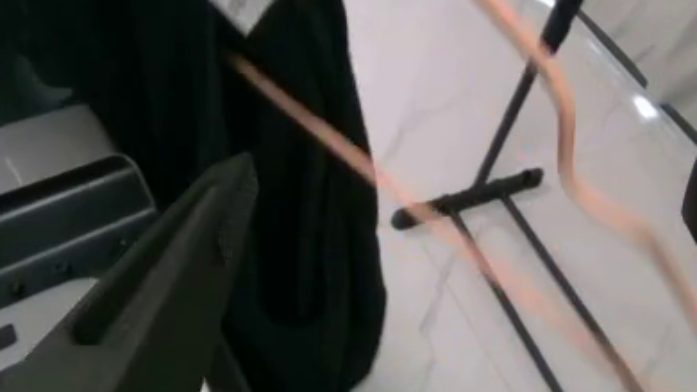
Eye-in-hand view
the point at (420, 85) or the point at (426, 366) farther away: The point at (420, 85).
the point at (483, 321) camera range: 1.16 metres.
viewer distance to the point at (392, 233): 1.25 metres.
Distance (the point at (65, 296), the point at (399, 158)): 1.07 metres.
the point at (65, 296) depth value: 0.34 metres.
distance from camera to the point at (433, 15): 1.69 metres.
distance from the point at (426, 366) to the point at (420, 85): 0.75 metres.
